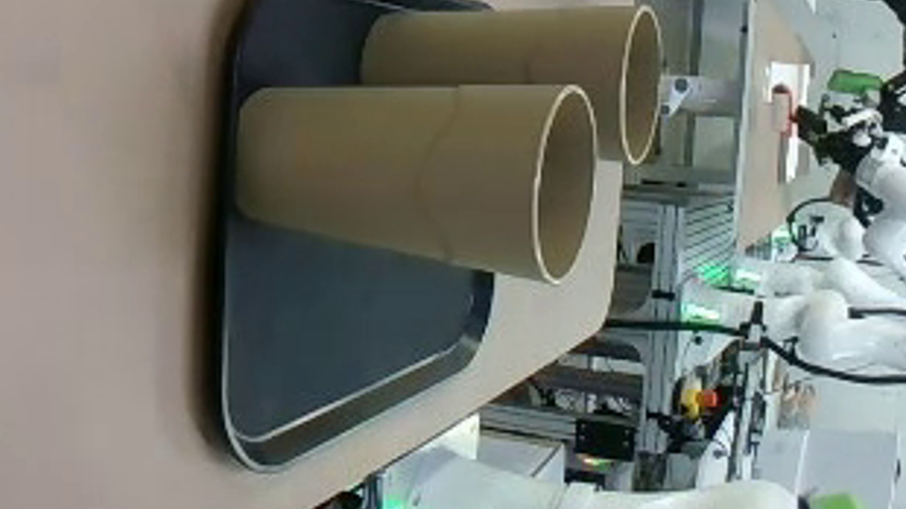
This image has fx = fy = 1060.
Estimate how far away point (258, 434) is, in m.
0.525
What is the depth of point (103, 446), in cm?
41.6
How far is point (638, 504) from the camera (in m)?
1.014
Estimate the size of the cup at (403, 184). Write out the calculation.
Actual size ≈ 16.8 cm
Edge pixels: (235, 184), (591, 184)
Size in pixels = 591 − 235 = 356 px
